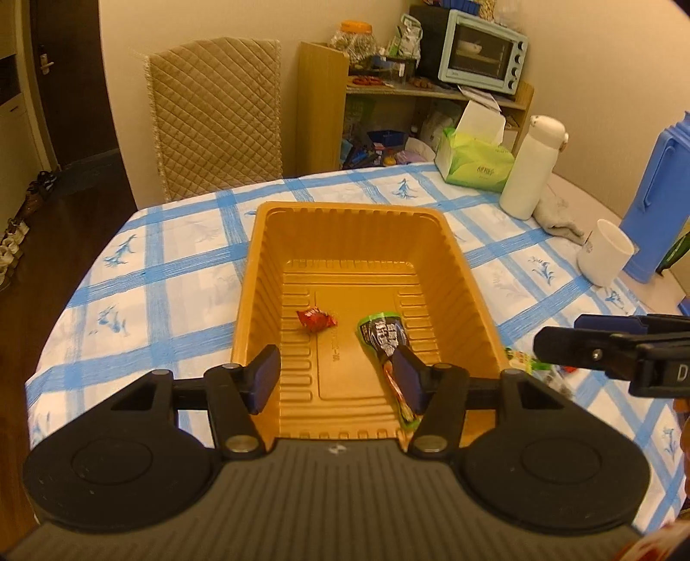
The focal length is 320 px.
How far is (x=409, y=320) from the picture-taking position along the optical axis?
332mm

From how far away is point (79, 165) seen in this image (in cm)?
200.0

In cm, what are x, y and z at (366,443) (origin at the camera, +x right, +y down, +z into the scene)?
(0.6, 3.6, 6.0)

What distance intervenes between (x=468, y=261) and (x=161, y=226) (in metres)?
0.43

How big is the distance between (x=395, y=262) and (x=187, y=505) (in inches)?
14.50

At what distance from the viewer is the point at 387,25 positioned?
1.00 meters

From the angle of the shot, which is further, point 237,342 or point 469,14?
point 469,14

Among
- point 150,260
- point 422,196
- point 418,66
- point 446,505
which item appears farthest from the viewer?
point 418,66

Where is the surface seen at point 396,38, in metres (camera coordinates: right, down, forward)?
(0.236, -0.937, 1.023)

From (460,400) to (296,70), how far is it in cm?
128.1

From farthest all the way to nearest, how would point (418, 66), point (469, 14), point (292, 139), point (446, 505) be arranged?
point (292, 139) → point (418, 66) → point (469, 14) → point (446, 505)

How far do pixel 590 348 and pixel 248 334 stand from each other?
8.63 inches

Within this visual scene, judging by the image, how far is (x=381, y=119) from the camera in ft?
4.34

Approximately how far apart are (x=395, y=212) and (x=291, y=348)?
18.8 centimetres

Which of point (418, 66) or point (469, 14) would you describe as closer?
point (469, 14)

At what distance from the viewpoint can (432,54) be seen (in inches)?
37.48

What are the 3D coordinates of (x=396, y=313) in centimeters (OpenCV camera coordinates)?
(6.3, 4.3, 33.8)

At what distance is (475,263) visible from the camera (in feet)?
1.33

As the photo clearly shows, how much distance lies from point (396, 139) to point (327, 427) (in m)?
1.17

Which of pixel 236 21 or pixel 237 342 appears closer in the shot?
pixel 237 342

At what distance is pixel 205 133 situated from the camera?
90.4cm

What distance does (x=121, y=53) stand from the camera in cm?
72.2

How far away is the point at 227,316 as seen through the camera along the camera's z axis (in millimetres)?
317
